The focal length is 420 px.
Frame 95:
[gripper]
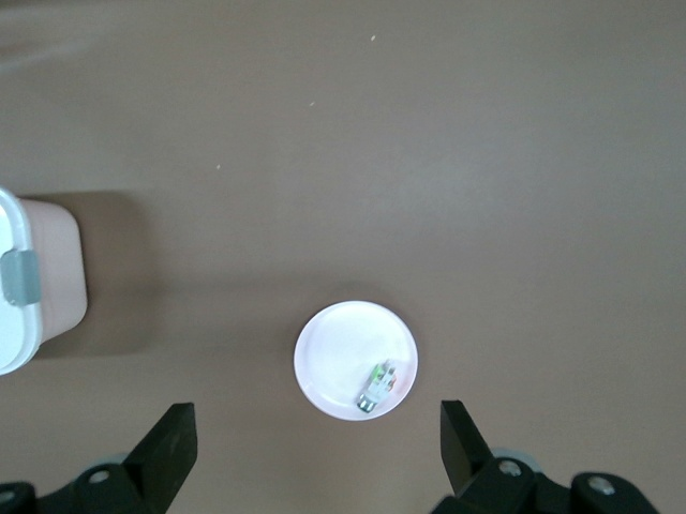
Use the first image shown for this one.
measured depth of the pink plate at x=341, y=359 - 25.0 in
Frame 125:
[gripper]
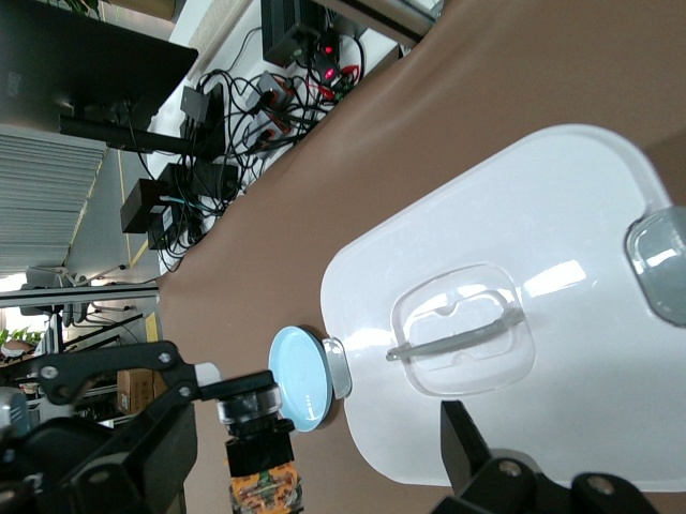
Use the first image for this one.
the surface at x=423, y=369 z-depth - 25.0 in
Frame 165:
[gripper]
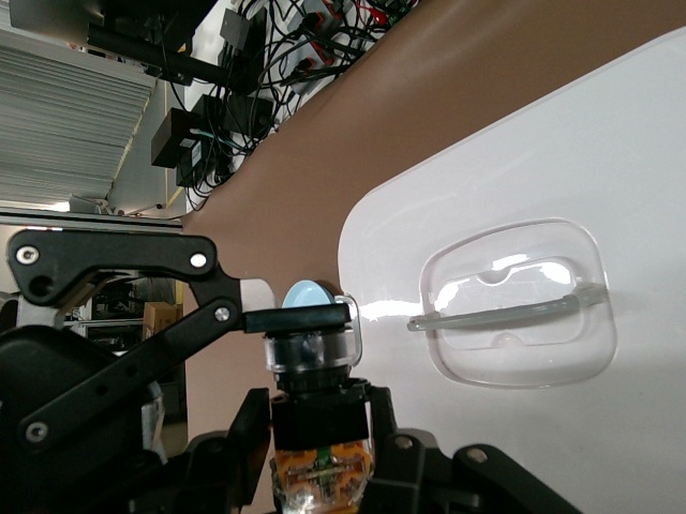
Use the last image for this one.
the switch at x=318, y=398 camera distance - 5.5 in
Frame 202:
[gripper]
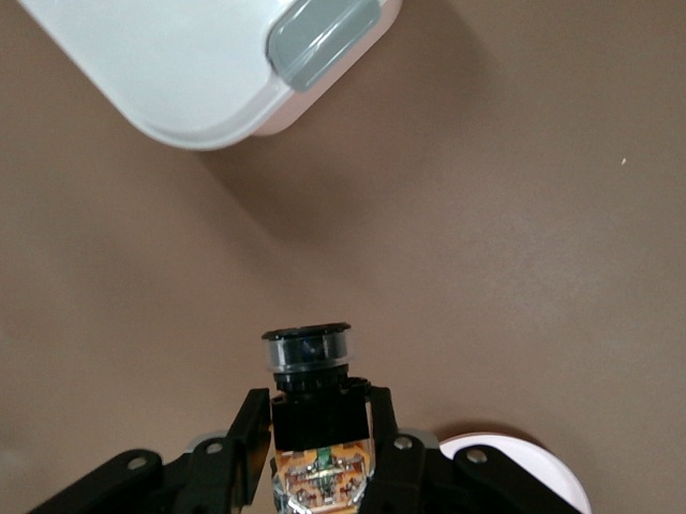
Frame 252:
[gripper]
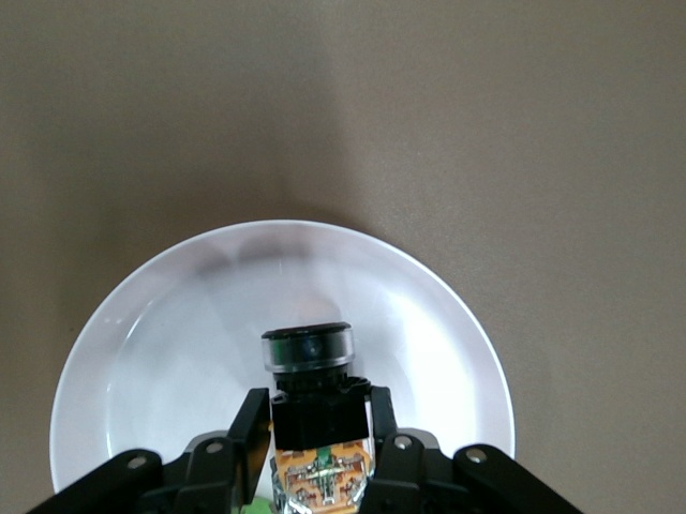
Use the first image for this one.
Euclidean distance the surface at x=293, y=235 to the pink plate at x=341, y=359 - 7.9 in
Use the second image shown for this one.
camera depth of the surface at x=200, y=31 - 41.6 in
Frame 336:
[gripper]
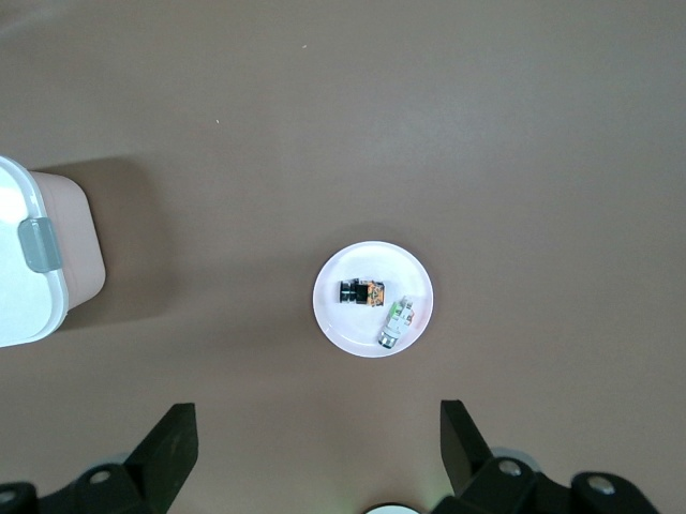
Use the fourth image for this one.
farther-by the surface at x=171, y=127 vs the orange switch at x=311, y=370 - 3.4 in
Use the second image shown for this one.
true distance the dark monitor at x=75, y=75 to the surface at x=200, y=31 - 14.5 in
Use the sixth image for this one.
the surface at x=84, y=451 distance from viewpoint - 28.3 in
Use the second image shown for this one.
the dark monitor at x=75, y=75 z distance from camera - 31.7 in
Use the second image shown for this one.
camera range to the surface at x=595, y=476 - 3.9 in
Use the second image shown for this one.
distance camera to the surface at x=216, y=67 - 40.6 in
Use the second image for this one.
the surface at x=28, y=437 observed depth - 9.3 in
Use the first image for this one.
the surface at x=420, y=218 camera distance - 24.2 in
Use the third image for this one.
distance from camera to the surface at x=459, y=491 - 4.0 in
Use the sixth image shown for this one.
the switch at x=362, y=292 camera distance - 24.5 in
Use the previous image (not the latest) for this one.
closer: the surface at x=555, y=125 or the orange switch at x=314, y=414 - The orange switch at x=314, y=414
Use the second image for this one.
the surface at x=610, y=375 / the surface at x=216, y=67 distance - 42.2 in
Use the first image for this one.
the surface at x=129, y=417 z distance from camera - 26.1 in
